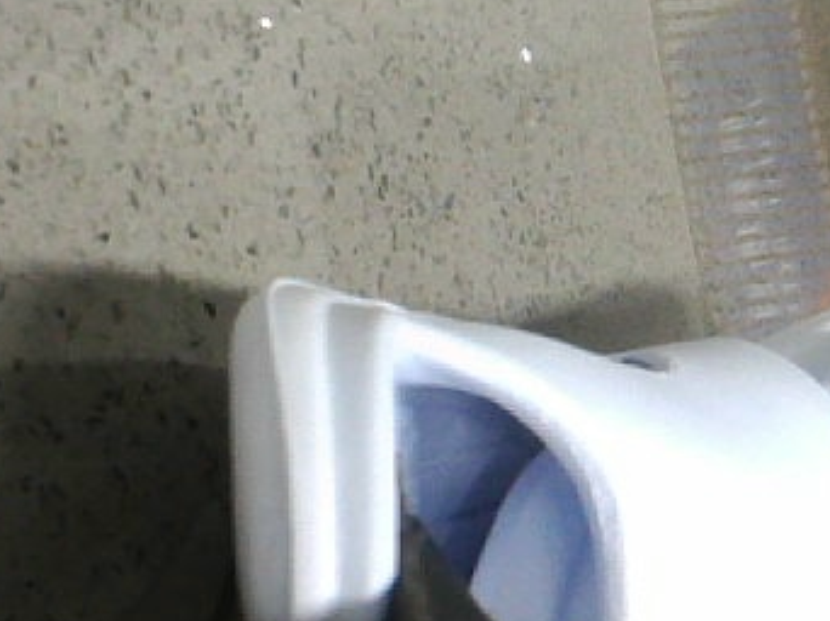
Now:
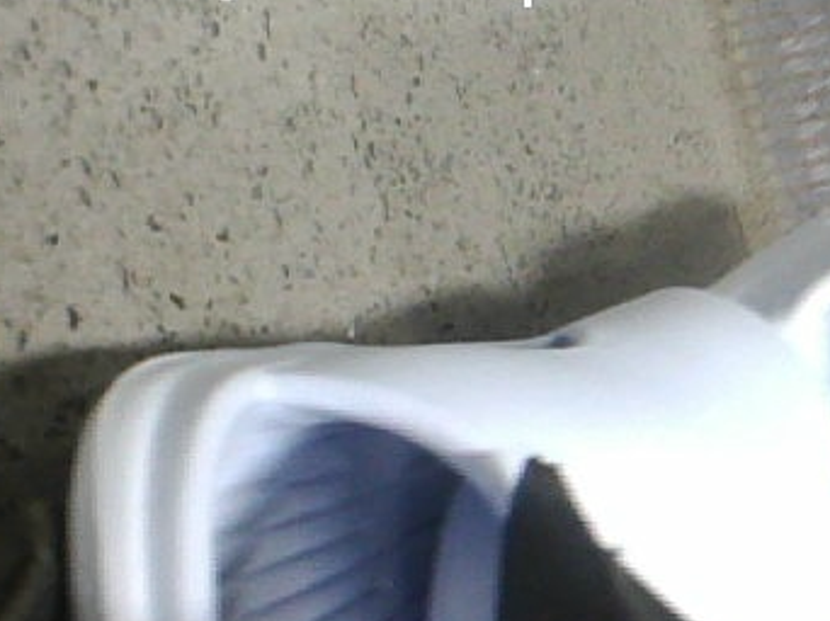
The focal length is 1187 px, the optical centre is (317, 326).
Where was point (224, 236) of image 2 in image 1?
[253, 250]
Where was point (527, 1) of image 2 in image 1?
[527, 55]
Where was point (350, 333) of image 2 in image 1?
hidden
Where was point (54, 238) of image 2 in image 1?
[105, 236]
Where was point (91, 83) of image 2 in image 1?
[145, 93]
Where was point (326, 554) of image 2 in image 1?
moved
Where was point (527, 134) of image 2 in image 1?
[520, 182]
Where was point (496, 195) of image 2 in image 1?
[490, 236]
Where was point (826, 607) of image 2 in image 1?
out of view
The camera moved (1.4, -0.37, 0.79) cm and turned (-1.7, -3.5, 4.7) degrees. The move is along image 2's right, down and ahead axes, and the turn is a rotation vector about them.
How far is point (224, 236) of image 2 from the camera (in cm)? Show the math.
Same point in image 1: (253, 250)
Lens distortion: small
With the camera's turn undone = (253, 250) rotated by (1.7, 3.5, -4.7) degrees = (318, 217)
Shift in x = 318 - 224 = 94 px
Pixels from centre = 318 - 317 = 1 px
Depth = (focal length · move right - pixels from centre · move ahead) / shift = (1187 · 1.4 - 1 · 0.79) / 94 = (1661.8 - 0.79) / 94 = 1661.01 / 94 = 17.7 cm
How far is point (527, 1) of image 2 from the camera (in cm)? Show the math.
Same point in image 1: (527, 55)
Lens distortion: small
With the camera's turn undone = (527, 55) rotated by (1.7, 3.5, -4.7) degrees = (580, -6)
Shift in x = 580 - 527 = 53 px
Pixels from centre = 580 - 317 = 263 px
Depth = (focal length · move right - pixels from centre · move ahead) / shift = (1187 · 1.4 - 263 · 0.79) / 53 = (1661.8 - 207.77) / 53 = 1454.03 / 53 = 27.4 cm
